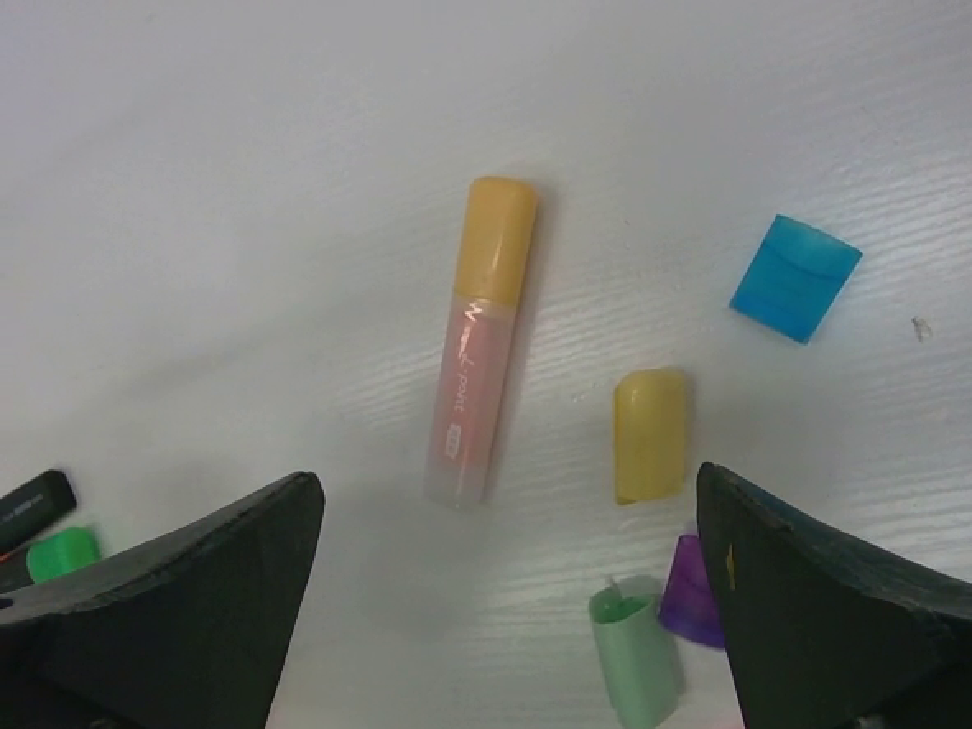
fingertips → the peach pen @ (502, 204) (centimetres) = 10
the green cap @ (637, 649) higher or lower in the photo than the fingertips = lower
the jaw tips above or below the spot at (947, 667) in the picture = above
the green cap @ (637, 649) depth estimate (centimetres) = 21
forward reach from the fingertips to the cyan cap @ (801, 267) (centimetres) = 7
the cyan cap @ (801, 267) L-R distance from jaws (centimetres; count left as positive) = -8
